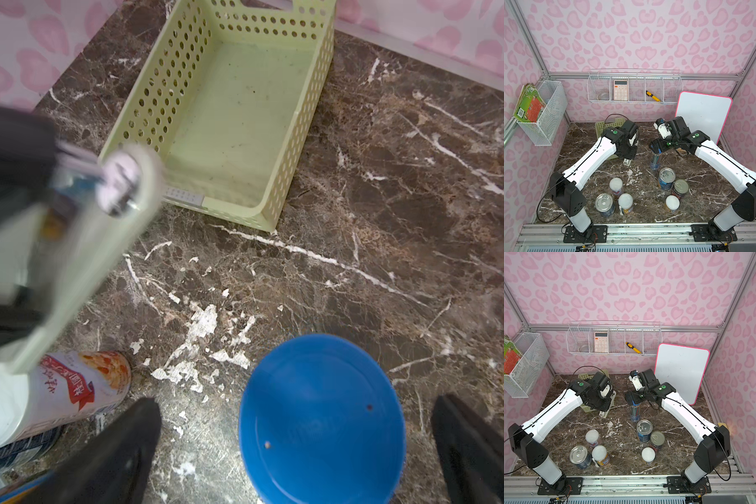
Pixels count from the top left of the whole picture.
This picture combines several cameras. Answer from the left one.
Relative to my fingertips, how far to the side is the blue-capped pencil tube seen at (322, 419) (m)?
From here, 0.012 m to the right.
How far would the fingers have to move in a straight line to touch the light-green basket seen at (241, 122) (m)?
My estimate: 0.393 m.
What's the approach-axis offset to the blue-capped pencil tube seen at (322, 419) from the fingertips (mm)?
It's 12 mm.
